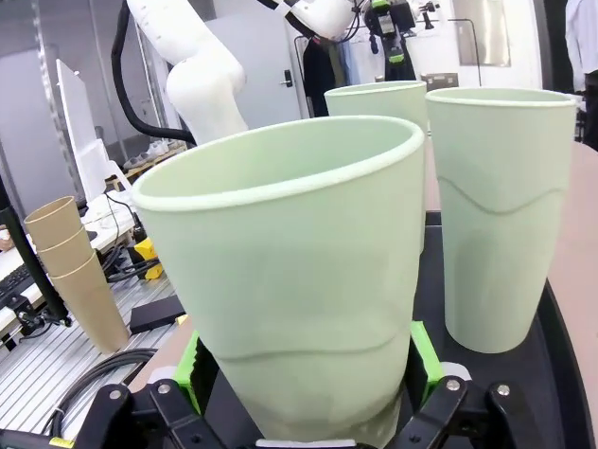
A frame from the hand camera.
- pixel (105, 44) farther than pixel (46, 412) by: 2.20 metres.
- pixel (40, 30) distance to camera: 1.85 metres.
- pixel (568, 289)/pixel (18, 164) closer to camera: Pixel (568, 289).
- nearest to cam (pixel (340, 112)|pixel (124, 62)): Pixel (340, 112).
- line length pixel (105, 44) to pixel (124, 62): 0.31 metres.
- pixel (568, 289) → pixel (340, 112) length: 0.24 metres.
